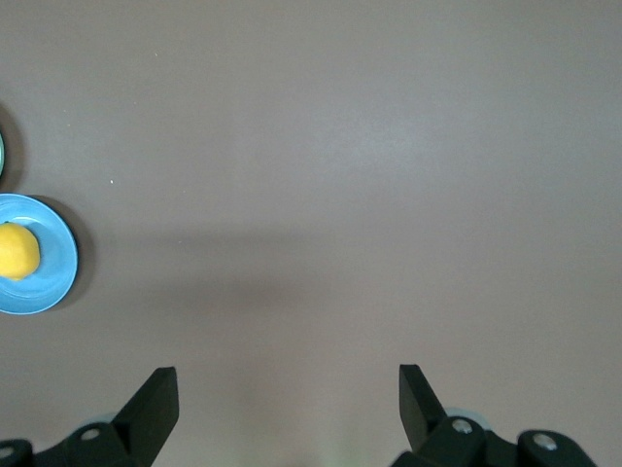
From the lens, the lemon @ column 17, row 251 is about 564 mm away.
The z-distance from the camera to the blue plate @ column 57, row 277 is 621 mm.
The depth of the spot at column 593, row 328 is 633 mm.
The lemon @ column 17, row 251 lies at a distance from the blue plate @ column 57, row 277 of about 77 mm.
The estimated distance from the spot at column 148, row 278 to the spot at column 179, row 207 is 133 mm.
The camera sees the spot at column 179, row 207 at a depth of 610 mm.
From the viewpoint of this photo, the spot at column 568, row 258 is 615 mm away.
From the spot at column 436, row 163 to the spot at column 178, row 56 it is 434 mm.
